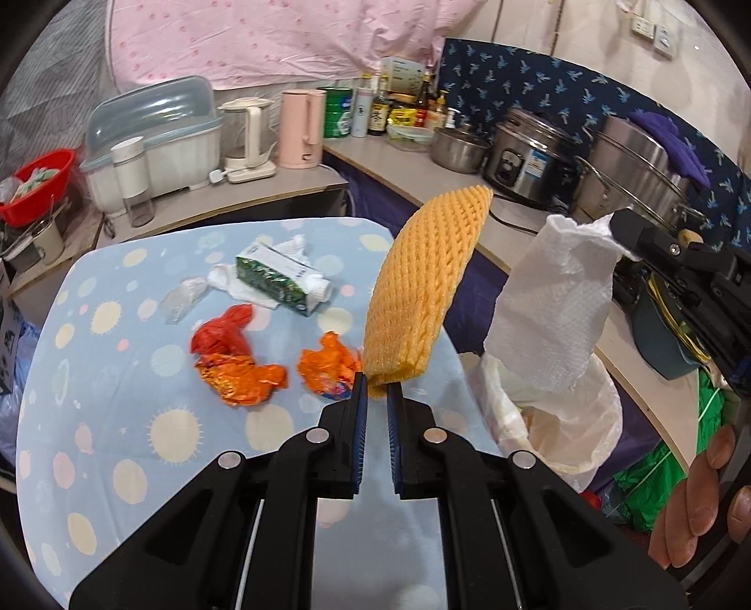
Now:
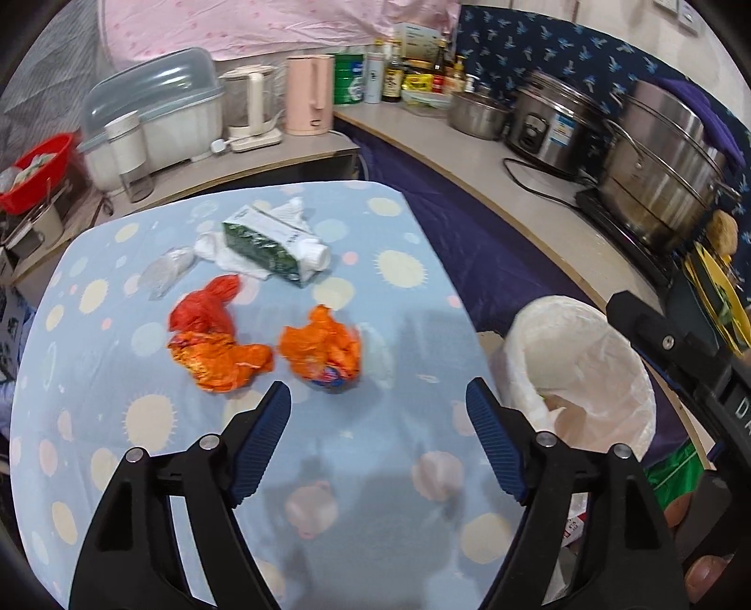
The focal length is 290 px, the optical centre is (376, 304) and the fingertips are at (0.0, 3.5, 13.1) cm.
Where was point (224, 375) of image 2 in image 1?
[248, 391]
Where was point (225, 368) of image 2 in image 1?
[248, 384]
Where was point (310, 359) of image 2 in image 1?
[324, 375]
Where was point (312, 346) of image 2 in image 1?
[327, 365]
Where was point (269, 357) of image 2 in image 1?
[284, 375]
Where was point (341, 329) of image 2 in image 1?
[346, 351]
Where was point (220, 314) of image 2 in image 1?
[239, 338]
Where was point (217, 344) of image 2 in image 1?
[241, 364]
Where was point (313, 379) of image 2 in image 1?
[325, 392]
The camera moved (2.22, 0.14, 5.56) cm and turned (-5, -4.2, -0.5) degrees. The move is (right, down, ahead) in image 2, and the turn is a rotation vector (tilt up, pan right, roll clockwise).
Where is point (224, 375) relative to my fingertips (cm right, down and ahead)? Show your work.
Match in image 1: (248, 391)
Lens distortion: too large to triangulate
Estimated depth ≈ 21.6 cm
Right of the camera ≈ -13.0 cm
Down from the camera ≈ 6.0 cm
Offset = (right, down, depth) − fingertips = (-13.0, 6.0, 21.6) − (0.0, 3.5, 13.1) = (-13.0, 2.5, 8.5) cm
Between the fingers? no
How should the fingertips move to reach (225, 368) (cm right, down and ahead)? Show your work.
Match in image 1: (248, 384)
Lens distortion: too large to triangulate
Estimated depth ≈ 21.8 cm
Right of the camera ≈ -12.9 cm
Down from the camera ≈ 5.4 cm
Offset = (right, down, depth) − fingertips = (-12.9, 5.4, 21.8) − (0.0, 3.5, 13.1) = (-12.9, 1.9, 8.7) cm
Between the fingers? no
